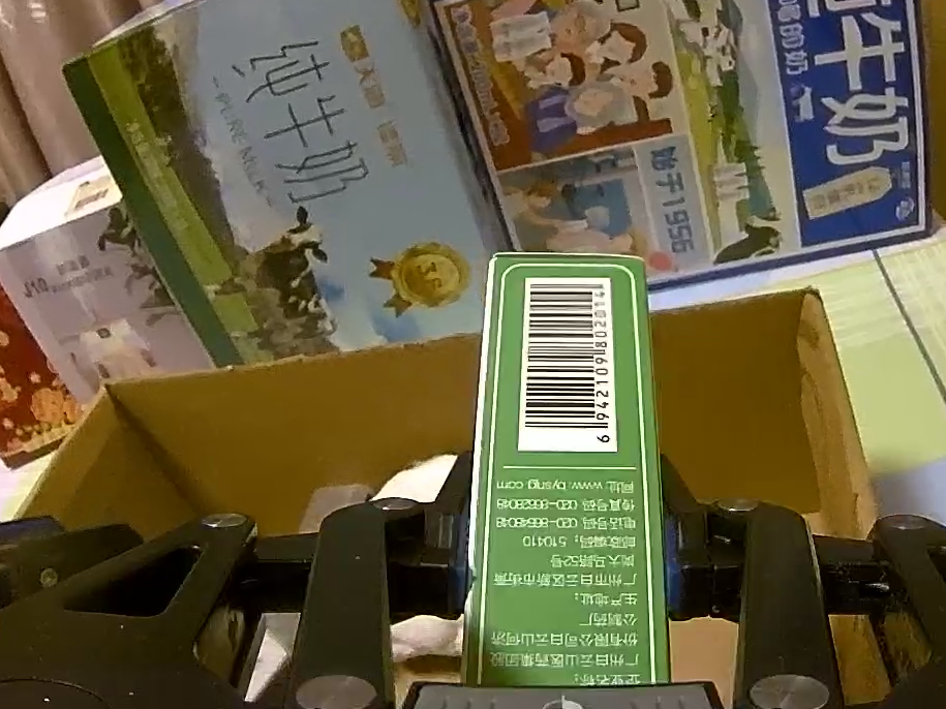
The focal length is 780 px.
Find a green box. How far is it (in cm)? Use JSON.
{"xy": [566, 604], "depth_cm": 9.4}
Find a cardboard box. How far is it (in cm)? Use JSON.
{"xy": [693, 91], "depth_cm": 44.1}
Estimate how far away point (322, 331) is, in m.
0.482
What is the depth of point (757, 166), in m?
0.466
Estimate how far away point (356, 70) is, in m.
0.392
